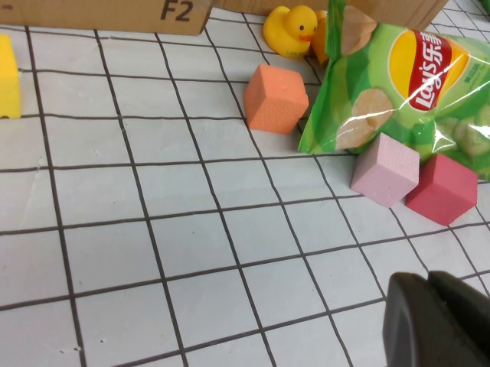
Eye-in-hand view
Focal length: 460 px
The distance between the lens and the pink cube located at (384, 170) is 34.5 centimetres.
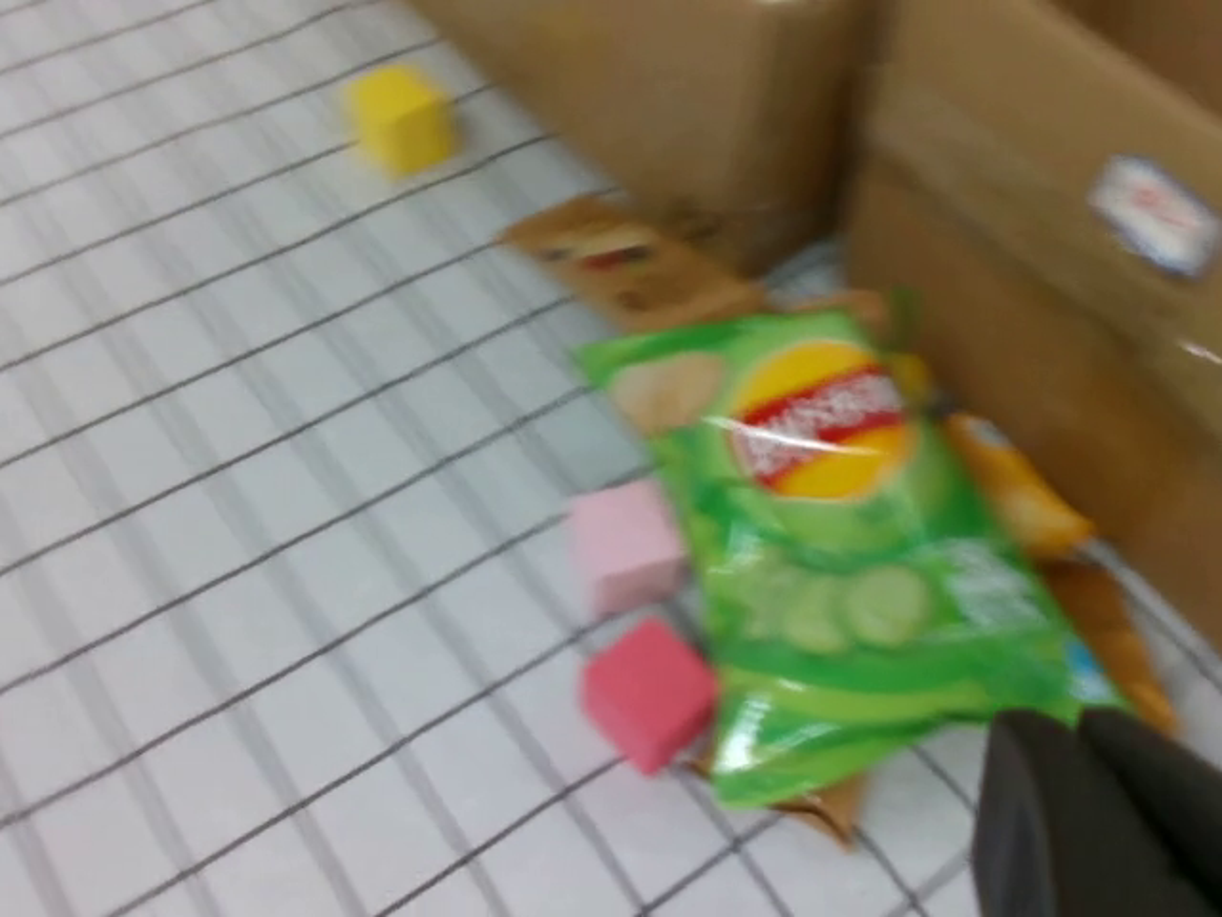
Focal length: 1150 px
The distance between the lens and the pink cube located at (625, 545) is 43.1 centimetres.
